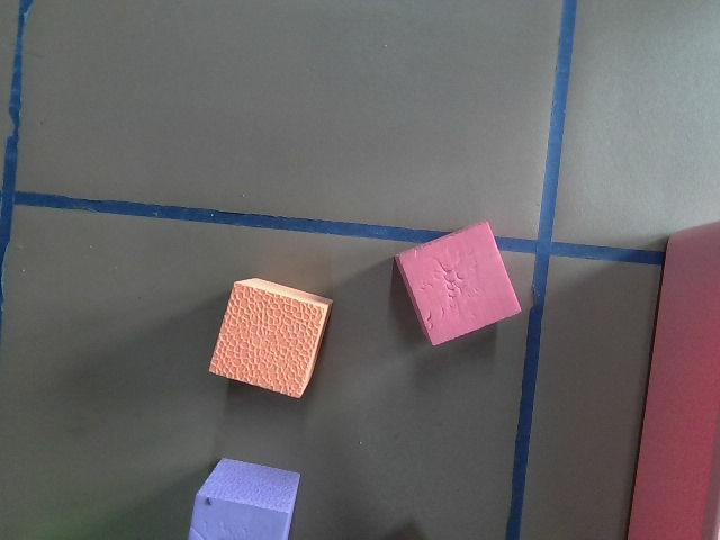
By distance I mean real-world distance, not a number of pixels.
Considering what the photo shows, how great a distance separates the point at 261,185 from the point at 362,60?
118 millimetres

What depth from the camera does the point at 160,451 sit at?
38.7 centimetres

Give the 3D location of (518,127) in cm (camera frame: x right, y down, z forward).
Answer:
(11.5, -10.3, 38.0)

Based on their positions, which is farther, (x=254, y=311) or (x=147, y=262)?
(x=147, y=262)

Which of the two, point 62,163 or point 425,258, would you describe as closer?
point 425,258

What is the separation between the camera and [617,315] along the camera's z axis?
381 millimetres

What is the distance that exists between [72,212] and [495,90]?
0.325 metres

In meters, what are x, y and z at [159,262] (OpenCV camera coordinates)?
(-0.149, -0.004, 0.385)

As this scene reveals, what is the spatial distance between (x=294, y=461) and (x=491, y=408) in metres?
0.151

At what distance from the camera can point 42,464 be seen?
0.388 metres

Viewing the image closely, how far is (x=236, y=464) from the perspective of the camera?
0.381 meters

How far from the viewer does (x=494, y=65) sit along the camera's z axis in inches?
14.93

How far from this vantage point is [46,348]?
0.387 m

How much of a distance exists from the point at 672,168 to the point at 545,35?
134 mm

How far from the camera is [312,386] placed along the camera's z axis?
38.5cm

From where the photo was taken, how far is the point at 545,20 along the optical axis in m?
0.378

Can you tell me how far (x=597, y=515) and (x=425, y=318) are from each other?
211 mm

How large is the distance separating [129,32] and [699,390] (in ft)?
1.501

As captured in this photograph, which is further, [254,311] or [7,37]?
[7,37]

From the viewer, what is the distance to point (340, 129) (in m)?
0.382

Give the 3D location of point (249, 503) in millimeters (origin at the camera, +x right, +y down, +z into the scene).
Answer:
(-71, 150, 330)
